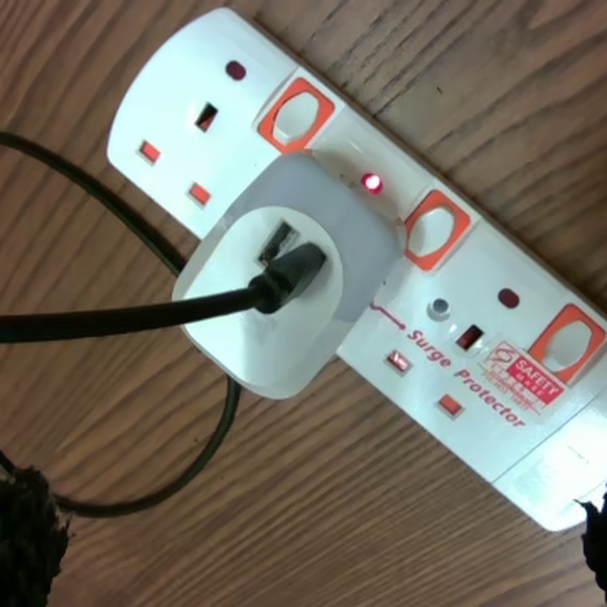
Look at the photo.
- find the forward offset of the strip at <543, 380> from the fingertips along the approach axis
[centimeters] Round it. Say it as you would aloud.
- seven centimetres
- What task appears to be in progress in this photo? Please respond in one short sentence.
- A cable appears to be in the process of being plugged into or unplugged from an adapter.
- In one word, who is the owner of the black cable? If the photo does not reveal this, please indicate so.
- Unknown
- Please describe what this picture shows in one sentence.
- The picture shows a white surge protector with orange-framed switches lying on a wood-grain surface, with a grey and white adapter plugged into it and a black cable connected to the adapter.
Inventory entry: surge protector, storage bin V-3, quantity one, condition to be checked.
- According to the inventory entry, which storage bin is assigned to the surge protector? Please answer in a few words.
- Storage bin V-3
